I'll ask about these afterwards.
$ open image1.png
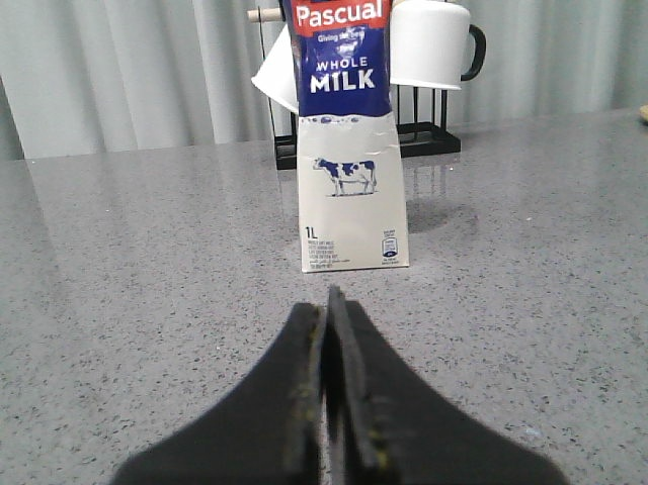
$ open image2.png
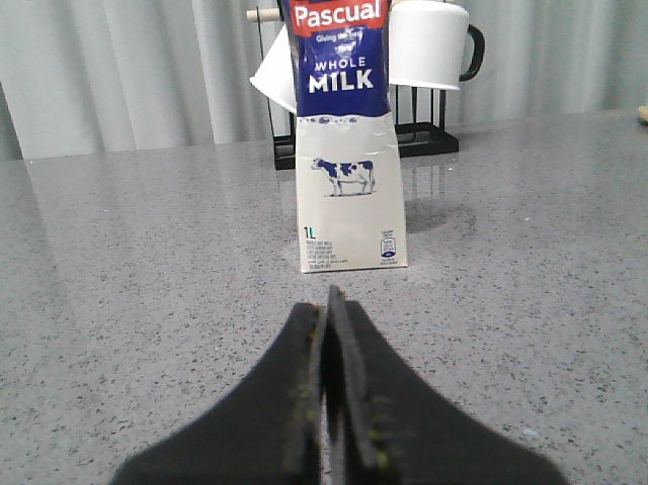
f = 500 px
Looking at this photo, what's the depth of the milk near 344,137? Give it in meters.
0.297
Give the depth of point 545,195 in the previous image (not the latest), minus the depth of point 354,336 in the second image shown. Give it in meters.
0.361
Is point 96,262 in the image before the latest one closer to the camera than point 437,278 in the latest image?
No.
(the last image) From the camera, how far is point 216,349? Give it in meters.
0.272
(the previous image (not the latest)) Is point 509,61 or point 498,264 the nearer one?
point 498,264
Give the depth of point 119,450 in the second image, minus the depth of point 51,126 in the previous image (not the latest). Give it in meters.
-0.536
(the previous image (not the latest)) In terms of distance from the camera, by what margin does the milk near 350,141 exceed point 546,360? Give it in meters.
0.054
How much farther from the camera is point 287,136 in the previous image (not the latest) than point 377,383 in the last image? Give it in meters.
0.649
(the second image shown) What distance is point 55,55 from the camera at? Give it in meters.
0.711
